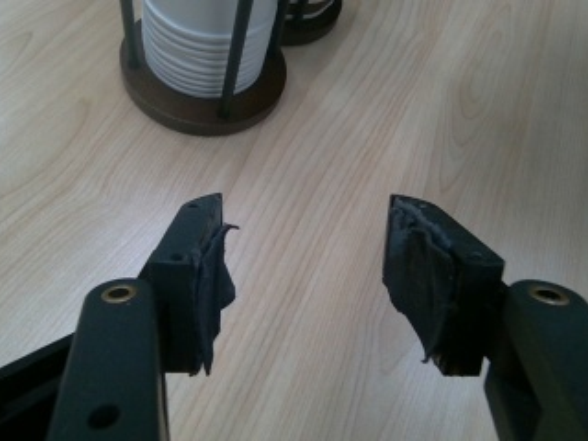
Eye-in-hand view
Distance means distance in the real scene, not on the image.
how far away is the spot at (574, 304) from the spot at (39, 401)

Around 9.0 cm.

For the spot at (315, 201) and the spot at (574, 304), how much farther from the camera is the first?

Around 17.2 cm.

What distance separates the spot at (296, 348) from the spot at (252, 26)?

Around 16.9 cm.

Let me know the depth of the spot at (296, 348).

Around 20.1 cm.

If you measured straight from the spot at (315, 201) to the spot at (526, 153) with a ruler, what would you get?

Around 17.7 cm.

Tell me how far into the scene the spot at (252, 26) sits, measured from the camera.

Around 21.0 cm.

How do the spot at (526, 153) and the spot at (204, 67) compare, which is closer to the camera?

The spot at (204, 67).

